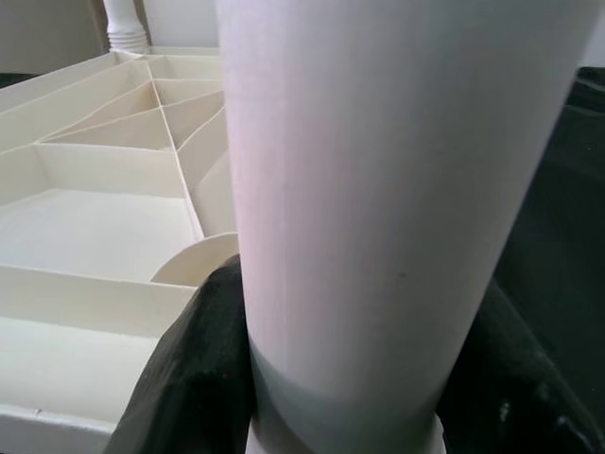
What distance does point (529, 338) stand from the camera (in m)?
0.06

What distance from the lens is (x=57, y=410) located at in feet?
0.36

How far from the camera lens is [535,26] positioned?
0.131 feet

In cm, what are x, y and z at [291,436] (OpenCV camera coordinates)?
(-0.2, 3.5, 6.3)

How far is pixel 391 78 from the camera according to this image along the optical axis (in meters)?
0.04

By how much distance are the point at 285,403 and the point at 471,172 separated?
0.144ft

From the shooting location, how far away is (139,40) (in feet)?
1.62

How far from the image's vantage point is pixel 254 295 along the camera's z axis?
56 mm

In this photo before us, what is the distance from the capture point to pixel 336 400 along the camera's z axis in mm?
56

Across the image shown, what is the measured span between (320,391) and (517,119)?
0.04 meters

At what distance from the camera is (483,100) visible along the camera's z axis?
0.04 m

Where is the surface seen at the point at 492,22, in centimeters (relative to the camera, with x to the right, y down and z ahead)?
(2.0, -2.1, 3.9)

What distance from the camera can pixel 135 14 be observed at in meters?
0.49

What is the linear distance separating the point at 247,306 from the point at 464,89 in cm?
4.2

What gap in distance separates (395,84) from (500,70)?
12mm

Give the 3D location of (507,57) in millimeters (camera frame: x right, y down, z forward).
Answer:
(22, -18, 41)

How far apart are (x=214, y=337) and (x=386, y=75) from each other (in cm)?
4.4
